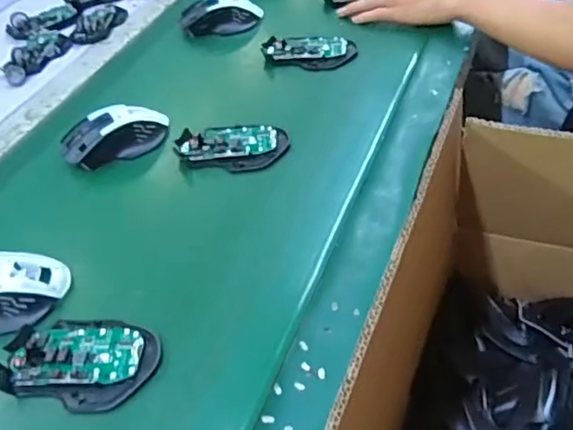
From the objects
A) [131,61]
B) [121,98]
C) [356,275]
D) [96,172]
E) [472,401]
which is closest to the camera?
[356,275]

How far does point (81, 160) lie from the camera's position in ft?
1.950

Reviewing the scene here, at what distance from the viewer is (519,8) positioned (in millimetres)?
649

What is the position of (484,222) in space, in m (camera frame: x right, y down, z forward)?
(0.205, 0.008, 0.598)

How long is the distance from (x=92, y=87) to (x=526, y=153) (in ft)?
1.643

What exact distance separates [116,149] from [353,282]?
301 mm

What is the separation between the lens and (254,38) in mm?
778

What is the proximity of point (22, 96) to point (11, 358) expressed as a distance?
0.416m

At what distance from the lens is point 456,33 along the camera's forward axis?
739 millimetres

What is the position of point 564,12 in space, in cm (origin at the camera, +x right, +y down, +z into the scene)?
(30.0, -21.9, 62.2)

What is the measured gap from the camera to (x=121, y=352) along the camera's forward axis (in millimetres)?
426

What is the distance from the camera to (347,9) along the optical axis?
31.27 inches

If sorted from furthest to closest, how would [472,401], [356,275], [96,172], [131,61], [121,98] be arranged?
[131,61] > [121,98] > [96,172] > [472,401] > [356,275]

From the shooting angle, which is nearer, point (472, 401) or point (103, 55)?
point (472, 401)

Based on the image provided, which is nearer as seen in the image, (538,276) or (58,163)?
(58,163)

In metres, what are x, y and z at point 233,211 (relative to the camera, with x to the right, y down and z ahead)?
(-0.051, -0.004, 0.555)

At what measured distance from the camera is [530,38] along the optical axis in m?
0.654

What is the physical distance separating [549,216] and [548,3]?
25.3cm

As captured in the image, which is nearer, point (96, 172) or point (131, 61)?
point (96, 172)

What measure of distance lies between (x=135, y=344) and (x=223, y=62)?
1.402 ft

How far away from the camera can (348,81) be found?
0.689 m

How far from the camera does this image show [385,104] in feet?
2.120

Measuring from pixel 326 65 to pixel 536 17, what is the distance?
243 mm
